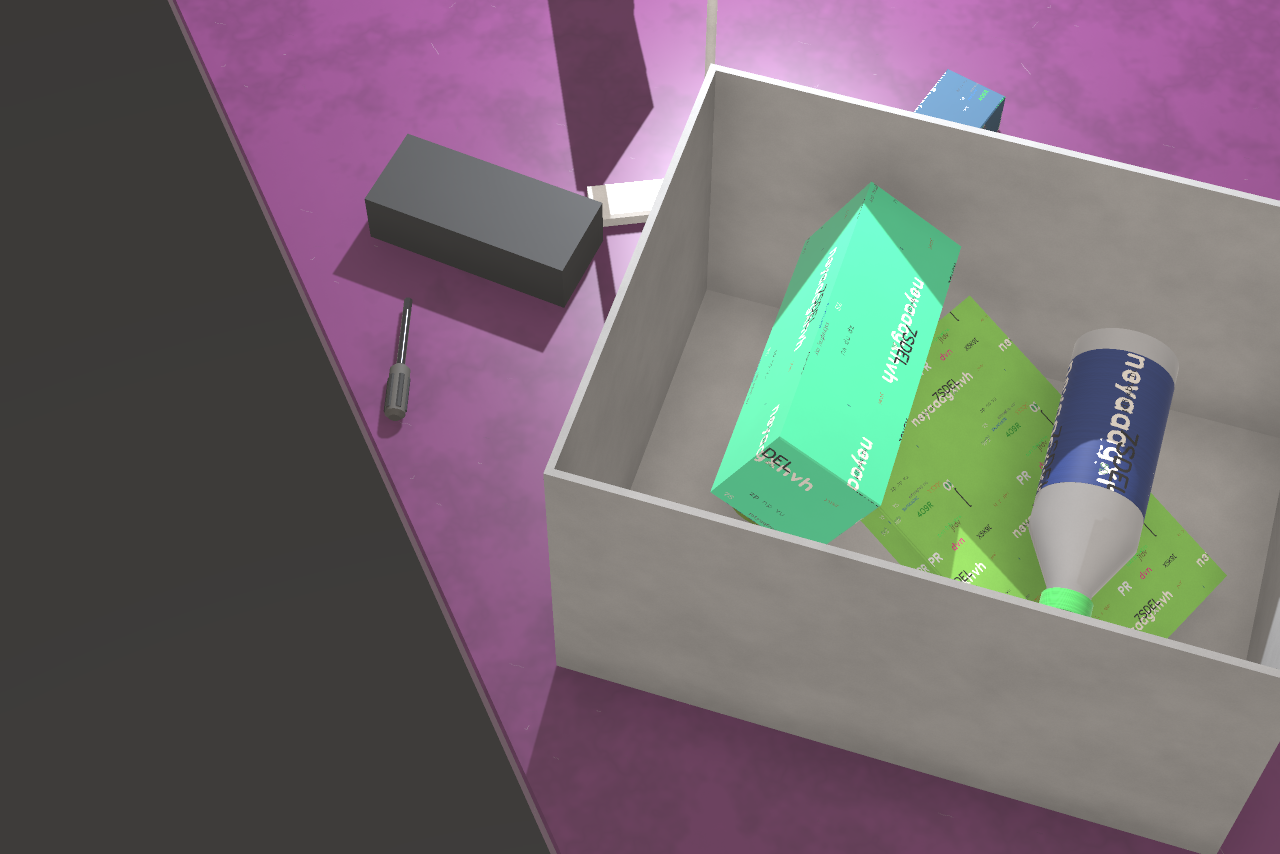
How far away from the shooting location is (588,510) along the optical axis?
3.897 ft

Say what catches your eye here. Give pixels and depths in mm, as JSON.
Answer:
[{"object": "bottle", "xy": [1100, 463], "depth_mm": 1284}, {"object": "block", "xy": [485, 219], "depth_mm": 1490}]

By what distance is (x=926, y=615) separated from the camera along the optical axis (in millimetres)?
1166

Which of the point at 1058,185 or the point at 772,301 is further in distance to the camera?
the point at 772,301

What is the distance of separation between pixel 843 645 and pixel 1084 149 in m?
0.52

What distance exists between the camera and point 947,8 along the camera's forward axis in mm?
1649

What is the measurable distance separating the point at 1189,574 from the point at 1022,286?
8.05 inches

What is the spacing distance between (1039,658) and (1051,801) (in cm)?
16.4

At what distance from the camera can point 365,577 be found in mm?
2194

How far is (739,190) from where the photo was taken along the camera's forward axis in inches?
55.44

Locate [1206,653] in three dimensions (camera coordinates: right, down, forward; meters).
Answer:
(0.281, 0.112, 1.114)

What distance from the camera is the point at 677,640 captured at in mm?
1278

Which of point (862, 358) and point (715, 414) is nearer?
point (862, 358)

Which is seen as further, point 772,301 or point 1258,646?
point 772,301

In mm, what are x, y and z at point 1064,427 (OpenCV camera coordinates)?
(248, 0, 1311)

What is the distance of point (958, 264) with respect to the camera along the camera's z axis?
140.0cm

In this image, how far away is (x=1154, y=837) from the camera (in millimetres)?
1292

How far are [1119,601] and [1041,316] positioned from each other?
0.647ft
